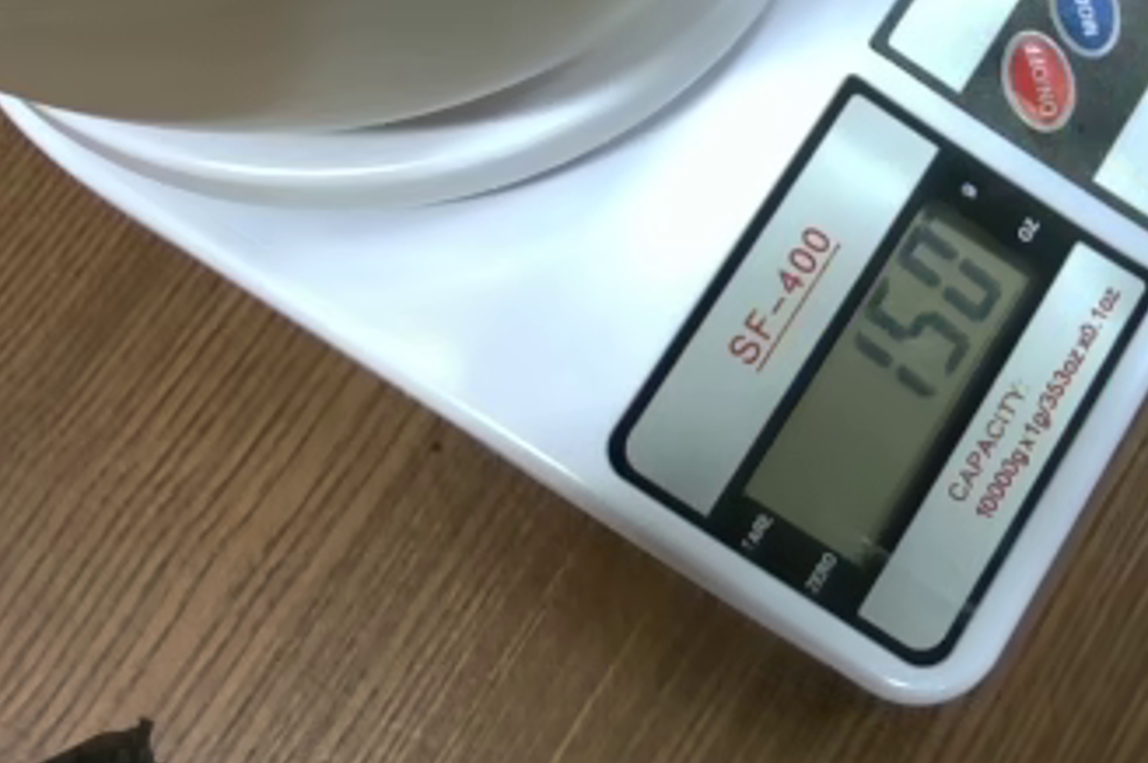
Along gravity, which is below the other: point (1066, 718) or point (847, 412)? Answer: point (1066, 718)
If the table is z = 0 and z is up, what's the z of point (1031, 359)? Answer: 0.018 m
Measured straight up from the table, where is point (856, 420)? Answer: 0.020 m
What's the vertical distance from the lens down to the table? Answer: 0.178 m
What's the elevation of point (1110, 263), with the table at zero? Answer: 0.018 m
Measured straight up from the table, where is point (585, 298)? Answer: 0.024 m
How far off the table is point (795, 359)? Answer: 0.022 m
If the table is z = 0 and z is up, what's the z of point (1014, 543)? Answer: 0.017 m
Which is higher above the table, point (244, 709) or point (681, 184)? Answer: point (681, 184)
